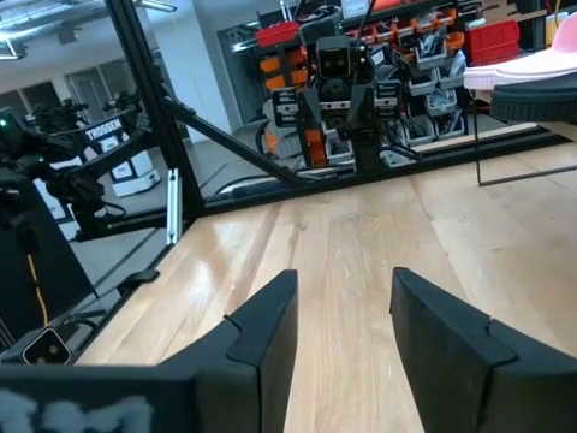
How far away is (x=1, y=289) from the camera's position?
2028 millimetres

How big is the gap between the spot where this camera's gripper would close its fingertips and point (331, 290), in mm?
328

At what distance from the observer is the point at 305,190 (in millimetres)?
737

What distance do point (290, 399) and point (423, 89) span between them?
6.372ft

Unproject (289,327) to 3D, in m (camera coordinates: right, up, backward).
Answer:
(0.000, -0.024, -0.084)

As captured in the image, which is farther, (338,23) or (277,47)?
(277,47)

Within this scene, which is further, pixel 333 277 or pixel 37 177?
pixel 37 177

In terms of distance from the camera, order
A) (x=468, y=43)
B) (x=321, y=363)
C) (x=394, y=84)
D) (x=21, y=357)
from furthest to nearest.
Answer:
(x=468, y=43)
(x=394, y=84)
(x=21, y=357)
(x=321, y=363)

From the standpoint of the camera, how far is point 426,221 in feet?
1.69

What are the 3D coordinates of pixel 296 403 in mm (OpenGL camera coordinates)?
(6, -146, -301)

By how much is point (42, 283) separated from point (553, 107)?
2570mm

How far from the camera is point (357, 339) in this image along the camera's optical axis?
0.35 m

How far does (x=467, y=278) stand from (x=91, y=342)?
1.409ft

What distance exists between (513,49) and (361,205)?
1.97 m

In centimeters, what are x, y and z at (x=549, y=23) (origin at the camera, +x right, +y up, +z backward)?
(144.0, 106.3, -205.3)

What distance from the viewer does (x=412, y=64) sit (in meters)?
1.96

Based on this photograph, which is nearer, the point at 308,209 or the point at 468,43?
the point at 308,209

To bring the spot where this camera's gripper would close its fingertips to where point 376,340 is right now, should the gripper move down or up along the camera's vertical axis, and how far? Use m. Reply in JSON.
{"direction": "down", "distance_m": 0.091}

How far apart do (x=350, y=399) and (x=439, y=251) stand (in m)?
0.22

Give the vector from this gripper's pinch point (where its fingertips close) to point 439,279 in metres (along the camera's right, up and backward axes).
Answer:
(0.141, -0.046, -0.284)

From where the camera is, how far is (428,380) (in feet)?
0.26

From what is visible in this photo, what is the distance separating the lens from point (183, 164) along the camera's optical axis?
2.456ft

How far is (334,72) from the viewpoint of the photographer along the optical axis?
55.8 centimetres

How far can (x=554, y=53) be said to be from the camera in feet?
1.49

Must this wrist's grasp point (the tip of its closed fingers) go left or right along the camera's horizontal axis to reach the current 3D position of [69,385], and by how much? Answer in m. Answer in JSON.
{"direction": "left", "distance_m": 0.035}

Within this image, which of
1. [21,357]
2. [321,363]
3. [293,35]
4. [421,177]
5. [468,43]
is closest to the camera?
[321,363]

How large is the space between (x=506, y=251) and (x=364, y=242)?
0.559 feet
